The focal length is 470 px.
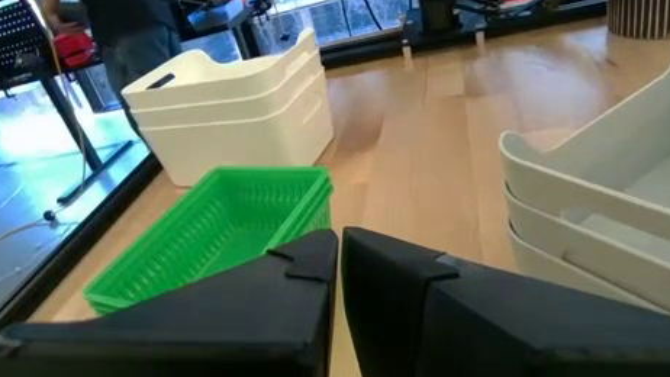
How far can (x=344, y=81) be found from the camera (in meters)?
0.701

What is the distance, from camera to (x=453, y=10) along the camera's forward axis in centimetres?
68.3

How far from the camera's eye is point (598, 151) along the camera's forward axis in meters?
0.292

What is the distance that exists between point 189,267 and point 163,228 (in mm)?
42

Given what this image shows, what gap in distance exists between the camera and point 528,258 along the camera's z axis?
256 millimetres

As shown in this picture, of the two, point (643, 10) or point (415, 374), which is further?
point (643, 10)

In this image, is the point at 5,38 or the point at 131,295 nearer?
the point at 131,295

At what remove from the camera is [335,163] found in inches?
19.04

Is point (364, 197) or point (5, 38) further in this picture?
point (5, 38)

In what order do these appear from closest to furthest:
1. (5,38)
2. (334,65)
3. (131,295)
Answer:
(131,295)
(334,65)
(5,38)

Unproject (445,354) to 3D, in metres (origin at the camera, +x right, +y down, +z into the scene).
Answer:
(0.014, 0.021, 0.060)

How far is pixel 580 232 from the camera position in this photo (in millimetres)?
208

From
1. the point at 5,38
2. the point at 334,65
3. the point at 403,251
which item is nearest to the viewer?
the point at 403,251

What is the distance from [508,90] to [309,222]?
29.5 cm

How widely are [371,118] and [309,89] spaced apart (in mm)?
103

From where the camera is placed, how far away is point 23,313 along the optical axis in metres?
0.389

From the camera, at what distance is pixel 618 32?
0.561 meters

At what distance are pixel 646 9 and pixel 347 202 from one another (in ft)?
1.353

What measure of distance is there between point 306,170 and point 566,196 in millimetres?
198

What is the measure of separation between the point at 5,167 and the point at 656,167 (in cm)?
357.9

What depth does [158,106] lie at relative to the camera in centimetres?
48.1

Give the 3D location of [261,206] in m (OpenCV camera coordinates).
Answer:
(-0.063, 0.015, 0.398)

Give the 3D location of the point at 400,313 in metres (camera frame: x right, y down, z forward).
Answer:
(0.010, 0.019, 0.071)
